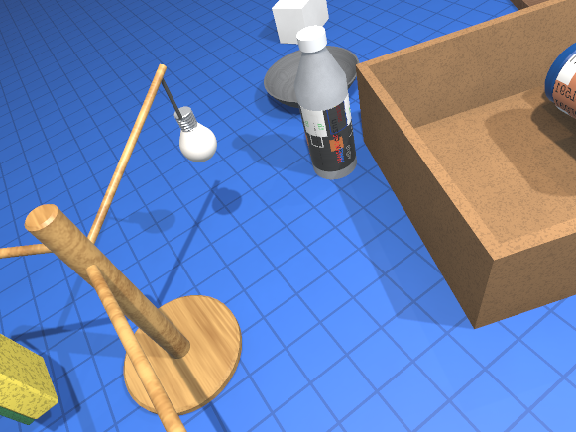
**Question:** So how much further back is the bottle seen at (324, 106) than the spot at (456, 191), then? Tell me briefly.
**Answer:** Around 119 mm, I think.

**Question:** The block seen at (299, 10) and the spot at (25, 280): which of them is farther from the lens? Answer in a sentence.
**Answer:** That would be the block seen at (299, 10).

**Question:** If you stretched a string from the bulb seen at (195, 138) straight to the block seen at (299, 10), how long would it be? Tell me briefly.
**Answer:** Straight line: 469 mm.

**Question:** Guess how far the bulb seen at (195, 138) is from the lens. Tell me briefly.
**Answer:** About 395 mm.

